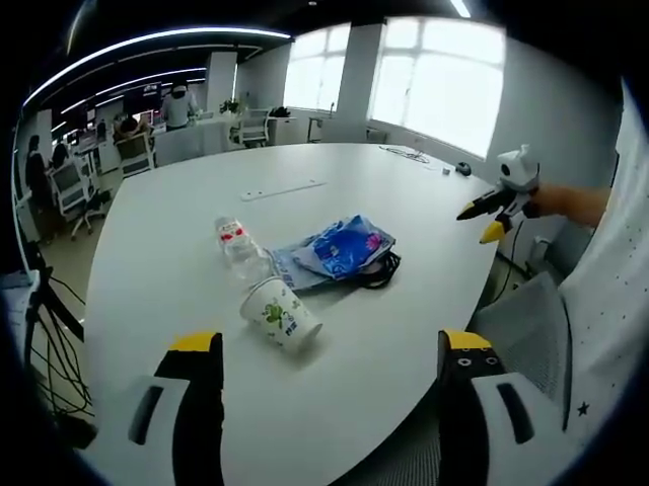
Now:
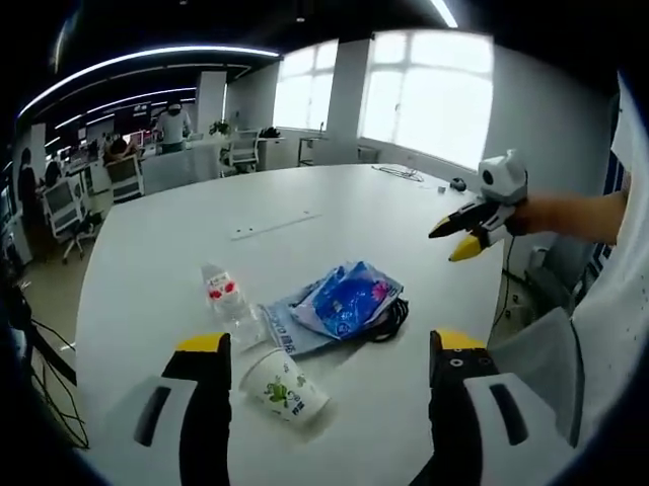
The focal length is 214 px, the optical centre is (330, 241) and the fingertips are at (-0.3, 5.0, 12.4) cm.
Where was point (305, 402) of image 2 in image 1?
[298, 323]
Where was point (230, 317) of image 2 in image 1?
[239, 257]
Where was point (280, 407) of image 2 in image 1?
[275, 328]
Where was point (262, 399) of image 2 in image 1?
[259, 321]
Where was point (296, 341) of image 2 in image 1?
[296, 280]
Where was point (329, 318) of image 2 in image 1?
[327, 259]
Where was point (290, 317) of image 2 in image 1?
[292, 260]
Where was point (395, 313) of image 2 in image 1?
[388, 265]
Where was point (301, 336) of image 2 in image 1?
[301, 276]
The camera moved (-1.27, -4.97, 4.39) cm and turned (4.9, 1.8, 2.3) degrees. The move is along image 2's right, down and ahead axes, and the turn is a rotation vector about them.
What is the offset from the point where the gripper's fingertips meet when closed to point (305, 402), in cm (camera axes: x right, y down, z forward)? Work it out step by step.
In image 1: (298, 323)
Lens distortion: too large to triangulate
Depth by eye: about 16.5 cm
Right of the camera: about -2.4 cm
Down from the camera: about 15.8 cm
Offset = (right, down, depth) - fingertips = (-2.4, 15.8, 16.5) - (-0.3, 5.0, 12.4) = (-2.1, 10.8, 4.1) cm
Would closing now pinch that exact spot? no
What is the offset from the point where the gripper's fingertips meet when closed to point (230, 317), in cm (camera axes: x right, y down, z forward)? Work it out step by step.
In image 1: (239, 257)
Lens distortion: too large to triangulate
Depth by eye: about 25.1 cm
Right of the camera: about -13.3 cm
Down from the camera: about 10.2 cm
Offset = (right, down, depth) - fingertips = (-13.3, 10.2, 25.1) - (-0.3, 5.0, 12.4) = (-13.0, 5.2, 12.7) cm
Would closing now pinch that exact spot? no
